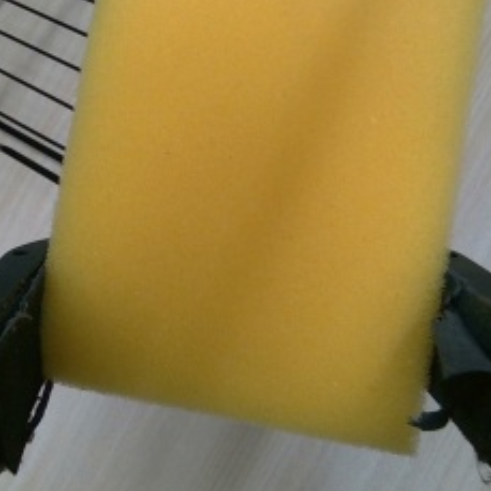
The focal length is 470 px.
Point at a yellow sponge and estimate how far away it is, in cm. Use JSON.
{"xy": [247, 260], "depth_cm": 7.8}
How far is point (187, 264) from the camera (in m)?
0.08
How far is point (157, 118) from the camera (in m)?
0.08
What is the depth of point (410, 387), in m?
0.08
